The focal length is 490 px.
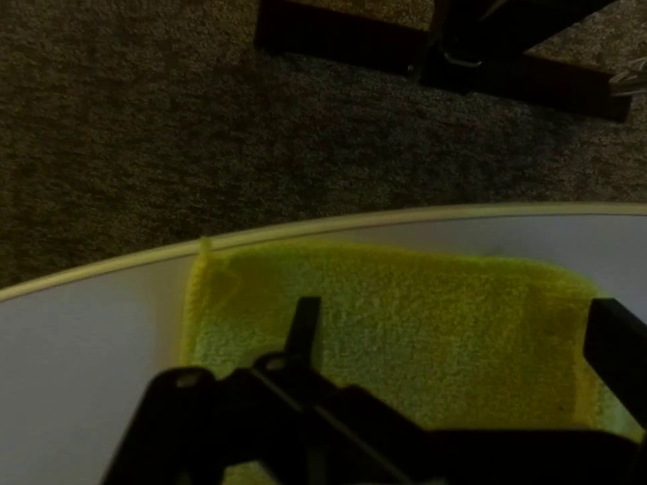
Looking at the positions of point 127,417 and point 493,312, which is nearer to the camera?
point 493,312

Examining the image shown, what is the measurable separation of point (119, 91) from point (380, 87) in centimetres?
48.2

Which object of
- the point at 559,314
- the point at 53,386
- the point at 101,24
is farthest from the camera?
the point at 101,24

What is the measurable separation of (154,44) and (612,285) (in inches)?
37.25

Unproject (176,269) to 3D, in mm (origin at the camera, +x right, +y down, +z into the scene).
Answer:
(-48, 9, 168)

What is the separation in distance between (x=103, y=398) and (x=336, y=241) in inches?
3.92

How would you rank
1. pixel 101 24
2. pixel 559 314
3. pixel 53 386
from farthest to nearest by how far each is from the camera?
pixel 101 24
pixel 53 386
pixel 559 314

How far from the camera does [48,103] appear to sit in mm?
958

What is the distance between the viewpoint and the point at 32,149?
0.975m

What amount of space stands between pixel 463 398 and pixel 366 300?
0.048m

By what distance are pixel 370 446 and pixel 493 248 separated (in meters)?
0.099

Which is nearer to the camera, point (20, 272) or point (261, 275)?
point (261, 275)

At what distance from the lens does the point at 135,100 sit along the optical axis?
950mm

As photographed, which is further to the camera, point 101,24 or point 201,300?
point 101,24

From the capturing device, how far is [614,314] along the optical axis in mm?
137

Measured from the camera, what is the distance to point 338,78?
921 millimetres

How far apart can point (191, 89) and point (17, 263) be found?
48.3 centimetres

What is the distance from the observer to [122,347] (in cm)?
17.5

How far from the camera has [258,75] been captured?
0.930 metres

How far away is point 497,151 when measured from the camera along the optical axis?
92.5 centimetres

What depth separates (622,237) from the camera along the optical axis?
0.158 metres

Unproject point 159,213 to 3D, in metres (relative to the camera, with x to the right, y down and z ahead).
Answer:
(-0.315, -0.055, 0.985)

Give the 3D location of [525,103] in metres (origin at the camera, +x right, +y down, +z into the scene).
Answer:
(0.377, -0.260, 0.898)
